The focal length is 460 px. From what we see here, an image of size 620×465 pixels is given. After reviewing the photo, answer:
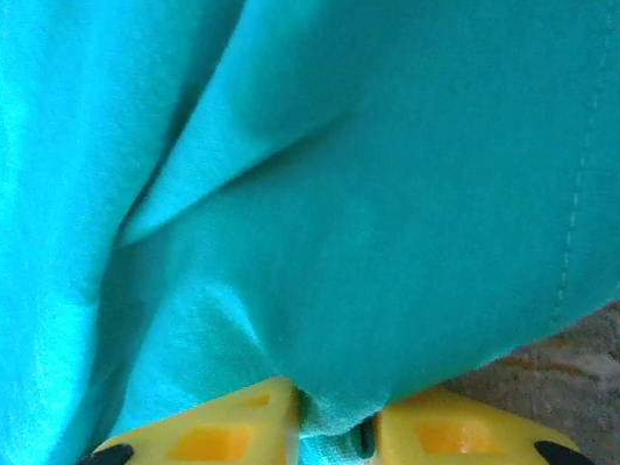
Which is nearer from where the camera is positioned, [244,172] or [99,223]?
[244,172]

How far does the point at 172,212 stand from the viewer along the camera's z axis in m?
0.104

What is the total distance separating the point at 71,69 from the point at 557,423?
13.4cm

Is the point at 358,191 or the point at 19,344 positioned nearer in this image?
the point at 358,191

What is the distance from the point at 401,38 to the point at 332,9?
12 millimetres

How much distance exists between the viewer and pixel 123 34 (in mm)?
93

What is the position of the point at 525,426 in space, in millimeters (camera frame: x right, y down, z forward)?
(32, 29, 67)

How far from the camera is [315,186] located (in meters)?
0.084

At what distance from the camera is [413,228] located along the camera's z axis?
76 millimetres

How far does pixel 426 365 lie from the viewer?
77 millimetres

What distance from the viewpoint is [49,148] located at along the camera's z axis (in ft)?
0.433

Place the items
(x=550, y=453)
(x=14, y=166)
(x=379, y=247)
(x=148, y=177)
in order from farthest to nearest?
1. (x=14, y=166)
2. (x=148, y=177)
3. (x=379, y=247)
4. (x=550, y=453)

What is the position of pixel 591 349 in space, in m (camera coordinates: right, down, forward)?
(0.044, 0.018, 0.069)

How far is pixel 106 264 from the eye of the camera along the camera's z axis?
0.119 meters

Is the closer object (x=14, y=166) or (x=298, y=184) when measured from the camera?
(x=298, y=184)

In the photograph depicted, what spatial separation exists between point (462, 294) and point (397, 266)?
12 mm

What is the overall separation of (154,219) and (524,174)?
0.080 m

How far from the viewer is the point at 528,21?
0.197 ft

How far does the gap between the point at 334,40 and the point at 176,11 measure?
1.36 inches

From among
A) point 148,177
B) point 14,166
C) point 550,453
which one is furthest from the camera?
point 14,166

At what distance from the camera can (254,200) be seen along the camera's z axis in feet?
0.298

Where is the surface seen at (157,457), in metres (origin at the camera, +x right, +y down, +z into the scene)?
(-0.021, 0.031, 0.063)
